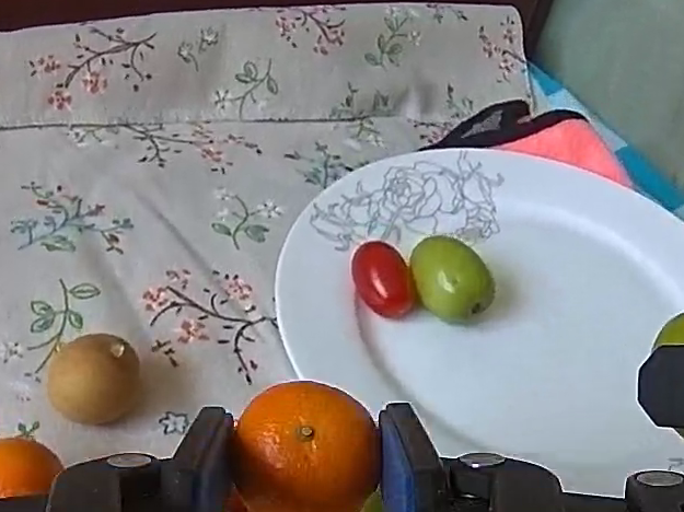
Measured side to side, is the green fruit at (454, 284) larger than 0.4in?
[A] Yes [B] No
[A]

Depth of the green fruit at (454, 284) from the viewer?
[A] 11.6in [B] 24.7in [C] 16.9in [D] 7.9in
[A]

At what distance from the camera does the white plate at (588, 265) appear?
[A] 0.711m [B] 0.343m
[B]

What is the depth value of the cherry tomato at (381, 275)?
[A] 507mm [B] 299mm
[B]

